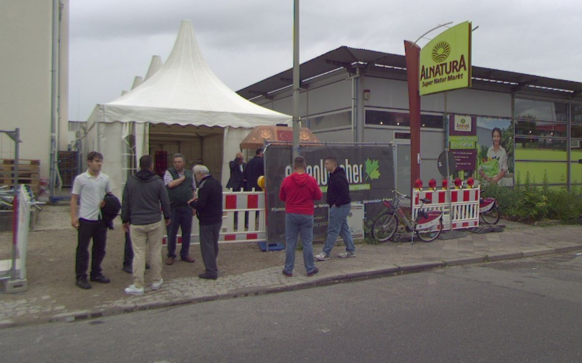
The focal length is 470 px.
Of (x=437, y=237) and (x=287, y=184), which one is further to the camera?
(x=437, y=237)

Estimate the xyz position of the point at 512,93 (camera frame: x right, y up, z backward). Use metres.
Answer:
(9.29, 3.54, -18.93)

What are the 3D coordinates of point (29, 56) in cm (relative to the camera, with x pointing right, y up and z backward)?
(-651, 304, -1244)

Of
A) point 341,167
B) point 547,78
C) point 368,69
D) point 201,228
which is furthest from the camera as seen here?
point 547,78

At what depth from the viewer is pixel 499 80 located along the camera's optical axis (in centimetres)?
1835

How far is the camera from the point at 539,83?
19271 millimetres

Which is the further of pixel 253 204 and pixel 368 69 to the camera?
pixel 368 69

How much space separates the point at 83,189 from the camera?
668cm

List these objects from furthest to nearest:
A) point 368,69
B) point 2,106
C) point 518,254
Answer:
point 368,69, point 2,106, point 518,254

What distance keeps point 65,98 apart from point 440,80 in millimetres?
28054

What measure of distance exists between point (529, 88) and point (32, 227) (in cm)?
1870

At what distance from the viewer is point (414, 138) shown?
14.1m

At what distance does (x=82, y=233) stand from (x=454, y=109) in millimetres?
14634

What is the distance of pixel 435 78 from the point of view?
13007 millimetres

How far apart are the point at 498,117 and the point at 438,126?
128 inches

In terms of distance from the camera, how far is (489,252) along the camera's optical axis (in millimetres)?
8669

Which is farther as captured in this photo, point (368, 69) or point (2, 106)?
point (368, 69)

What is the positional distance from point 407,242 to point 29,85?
1002 centimetres

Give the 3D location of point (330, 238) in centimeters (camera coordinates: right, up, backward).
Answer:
(69, -94, -816)

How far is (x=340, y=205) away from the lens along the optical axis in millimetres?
8112

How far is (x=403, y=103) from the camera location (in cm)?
1656

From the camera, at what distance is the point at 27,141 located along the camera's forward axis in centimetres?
1253

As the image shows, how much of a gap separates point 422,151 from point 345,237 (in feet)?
32.1
